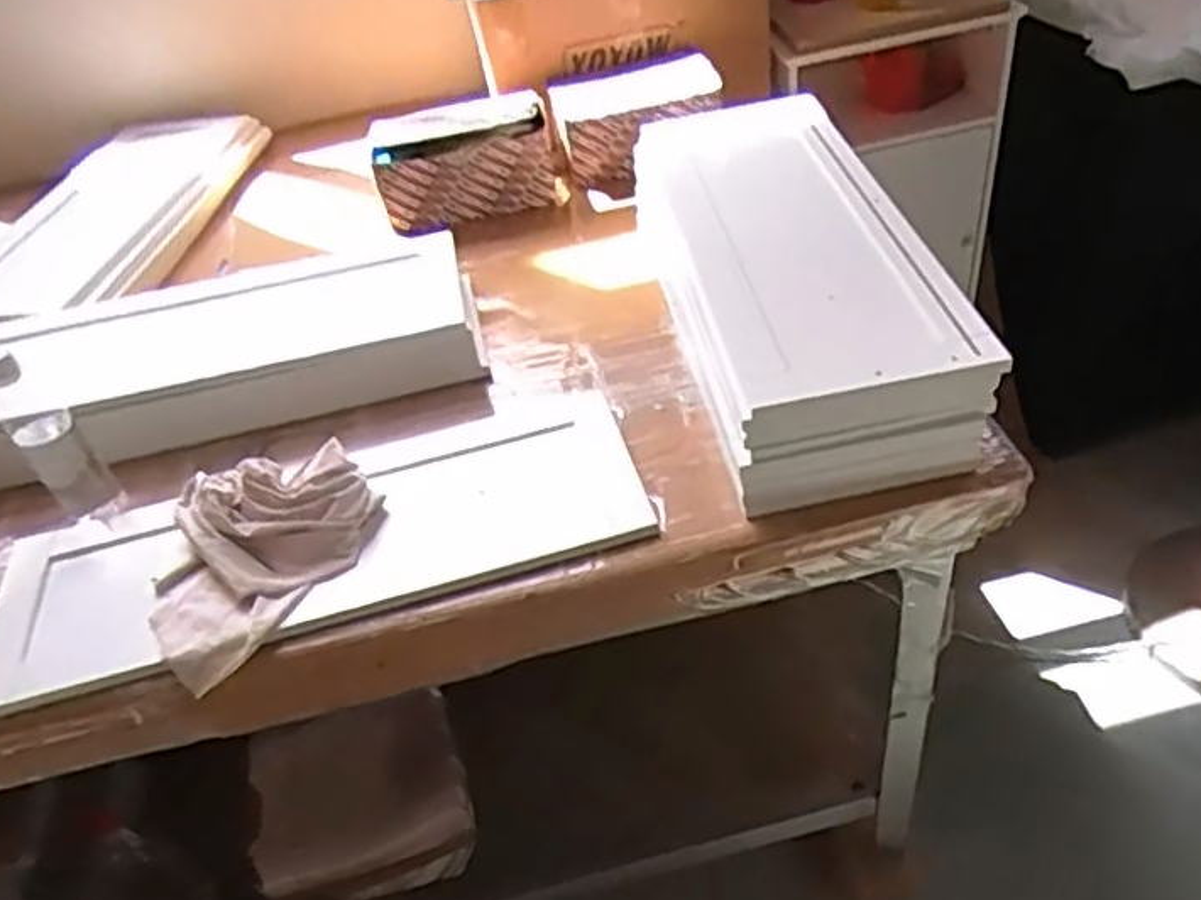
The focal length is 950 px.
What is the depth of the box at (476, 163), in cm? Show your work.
Opposite edges: (374, 182), (553, 142)
True size ≈ 25.1 cm
Apparent size = √((553 − 374)² + (182 − 142)²) = 183 px
Depth = focal length × true size ÷ apparent size = 950 × 25.1 ÷ 183 = 130.3 cm
